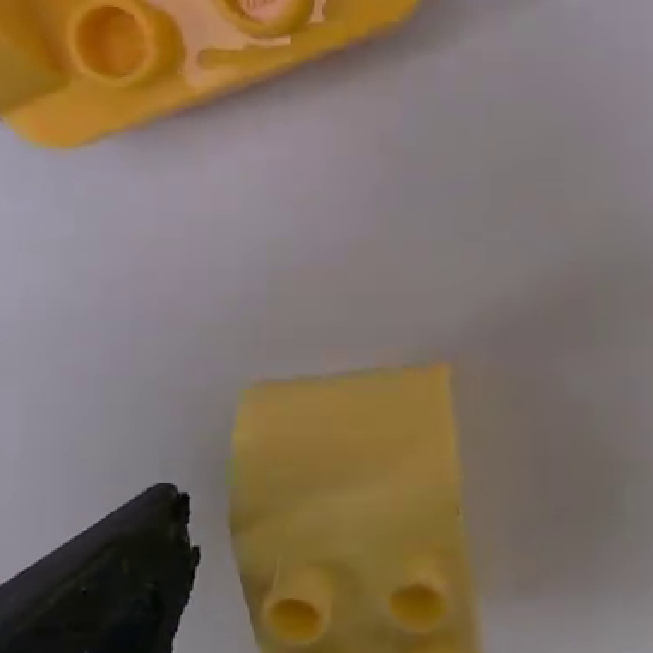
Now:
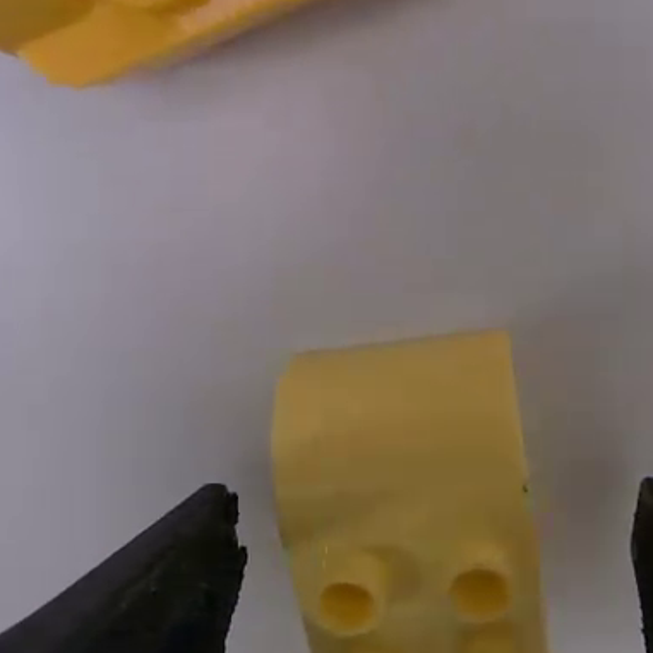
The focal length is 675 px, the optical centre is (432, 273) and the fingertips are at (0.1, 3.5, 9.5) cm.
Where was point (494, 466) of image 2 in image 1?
[430, 491]
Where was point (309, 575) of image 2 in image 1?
[259, 587]
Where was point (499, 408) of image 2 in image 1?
[435, 438]
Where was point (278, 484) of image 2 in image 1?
[234, 502]
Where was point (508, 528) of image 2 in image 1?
[442, 548]
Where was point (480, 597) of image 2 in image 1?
[417, 610]
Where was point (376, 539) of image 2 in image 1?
[322, 554]
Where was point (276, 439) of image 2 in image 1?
[232, 461]
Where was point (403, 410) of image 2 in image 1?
[348, 437]
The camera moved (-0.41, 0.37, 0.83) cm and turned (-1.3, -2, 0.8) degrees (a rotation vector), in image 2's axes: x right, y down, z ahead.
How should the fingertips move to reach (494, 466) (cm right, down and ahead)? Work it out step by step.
Match in image 1: (430, 491)
Lens distortion: small
With the camera's turn undone = (430, 491) rotated by (1.3, 2, -0.8) degrees = (456, 474)
Disparity in x = 456 - 494 = -38 px
Pixels from centre = 456 - 432 = 24 px
Depth = (focal length * move right - pixels from centre * move ahead) / disparity = (675 * (-0.41) - 24 * 0.83) / (-38) = (-276.75 - 19.92) / (-38) = -296.67 / (-38) = 7.8 cm
Right of the camera = (x - centre x) * depth / focal length = (494 - 432) * 7.8 / 675 = 0.7 cm
Down from the camera = (y - centre y) * depth / focal length = (466 - 273) * 7.8 / 675 = 2.2 cm
From the fingertips = (right, down, depth) - fingertips = (0.7, 2.2, 7.8) - (0.1, 3.5, 9.5) = (0.6, -1.3, -1.7) cm
If I closed now, would that point be between the fingertips? no
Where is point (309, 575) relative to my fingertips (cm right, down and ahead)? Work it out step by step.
Match in image 1: (259, 587)
Lens distortion: small
With the camera's turn undone = (259, 587) rotated by (1.3, 2, -0.8) degrees = (290, 568)
Disparity in x = 290 - 309 = -19 px
Pixels from centre = 290 - 432 = -142 px
Depth = (focal length * move right - pixels from centre * move ahead) / disparity = (675 * (-0.41) - (-142) * 0.83) / (-19) = (-276.75 - (-117.86)) / (-19) = -158.89 / (-19) = 8.4 cm
Right of the camera = (x - centre x) * depth / focal length = (309 - 432) * 8.4 / 675 = -1.5 cm
Down from the camera = (y - centre y) * depth / focal length = (575 - 273) * 8.4 / 675 = 3.8 cm
From the fingertips = (right, down, depth) - fingertips = (-1.5, 3.8, 8.4) - (0.1, 3.5, 9.5) = (-1.6, 0.3, -1.1) cm
If I closed now, would that point be between the fingertips? yes
